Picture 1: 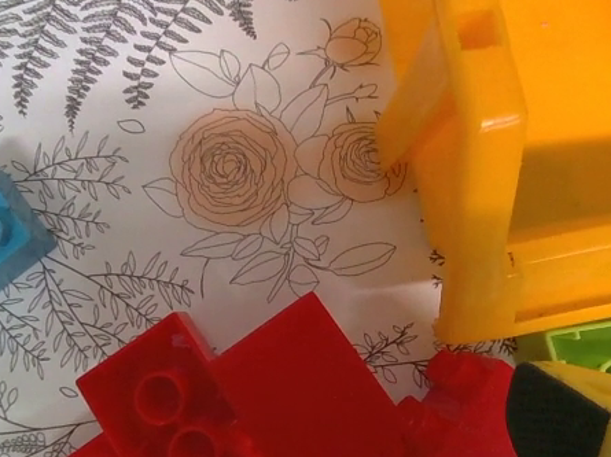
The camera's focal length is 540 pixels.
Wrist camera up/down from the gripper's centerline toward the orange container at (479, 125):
Up
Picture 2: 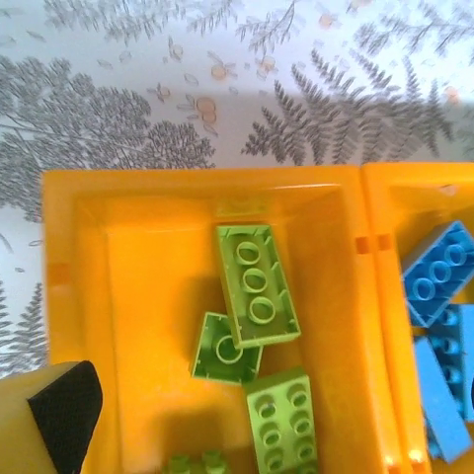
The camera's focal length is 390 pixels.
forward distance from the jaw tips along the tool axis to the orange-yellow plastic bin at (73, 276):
3.8 centimetres
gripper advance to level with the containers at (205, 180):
7.1 centimetres
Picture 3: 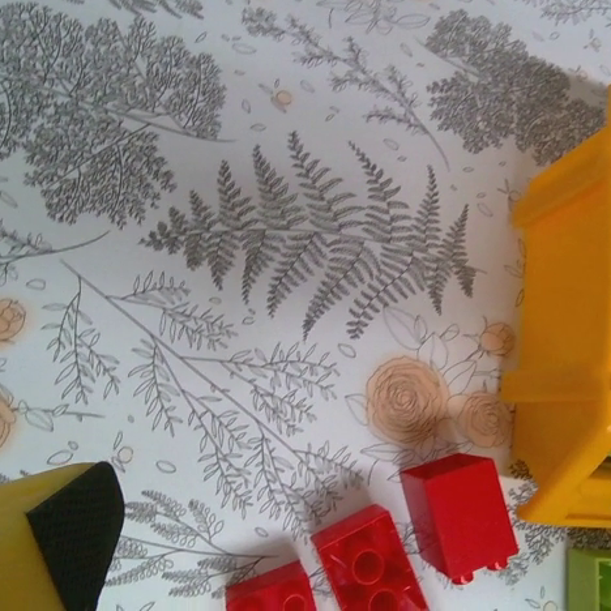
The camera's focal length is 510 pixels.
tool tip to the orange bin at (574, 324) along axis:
10.9 centimetres
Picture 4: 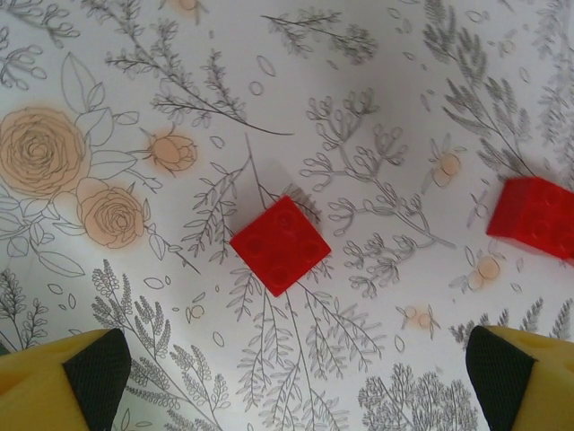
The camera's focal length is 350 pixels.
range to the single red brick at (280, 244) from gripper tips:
5.7 centimetres
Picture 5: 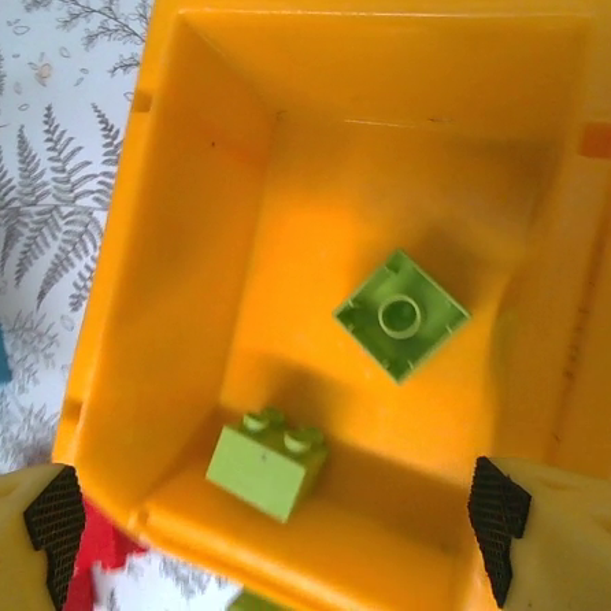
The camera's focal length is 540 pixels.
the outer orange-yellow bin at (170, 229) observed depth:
16.4 centimetres
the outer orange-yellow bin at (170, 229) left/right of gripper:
Left
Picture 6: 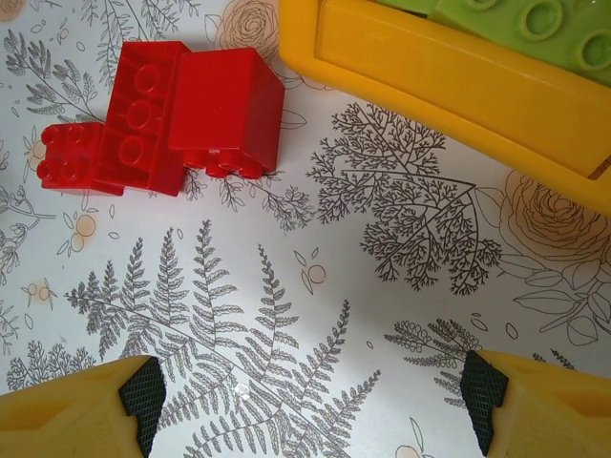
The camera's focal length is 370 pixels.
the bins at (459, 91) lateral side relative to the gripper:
Right
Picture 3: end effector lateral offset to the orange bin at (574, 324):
8.5 centimetres right
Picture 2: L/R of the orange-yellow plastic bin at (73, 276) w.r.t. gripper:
Left
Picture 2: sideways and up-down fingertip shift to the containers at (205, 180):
2.9 centimetres left, 2.8 centimetres up
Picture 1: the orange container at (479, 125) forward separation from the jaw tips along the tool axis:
1.9 centimetres
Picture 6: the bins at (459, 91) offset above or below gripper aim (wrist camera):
6.3 centimetres up
